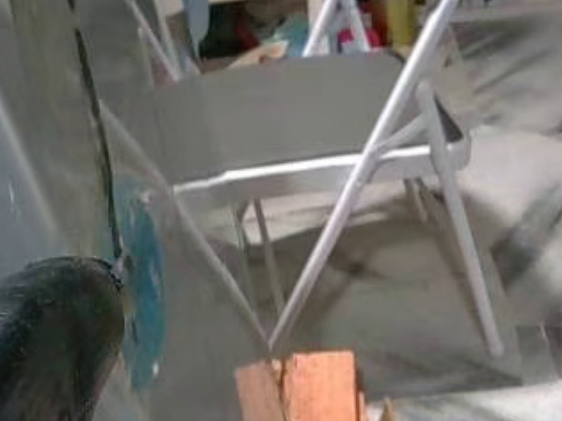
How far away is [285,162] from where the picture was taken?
36.29 inches

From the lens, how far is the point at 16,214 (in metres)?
0.186

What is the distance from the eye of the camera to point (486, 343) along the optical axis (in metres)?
1.114

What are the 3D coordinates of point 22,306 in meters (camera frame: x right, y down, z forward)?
(-0.027, 0.010, 0.077)

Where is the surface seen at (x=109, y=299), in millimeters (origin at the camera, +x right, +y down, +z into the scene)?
(-24, 13, 101)

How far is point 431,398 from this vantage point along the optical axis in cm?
108.0

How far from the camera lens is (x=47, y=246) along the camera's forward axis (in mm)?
190

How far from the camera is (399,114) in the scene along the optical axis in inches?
34.49

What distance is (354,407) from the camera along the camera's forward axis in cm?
85.0

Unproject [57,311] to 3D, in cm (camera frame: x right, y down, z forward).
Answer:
(-2.5, 1.1, 8.1)

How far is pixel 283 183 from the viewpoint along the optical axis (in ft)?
3.015

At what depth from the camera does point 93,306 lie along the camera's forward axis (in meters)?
0.094
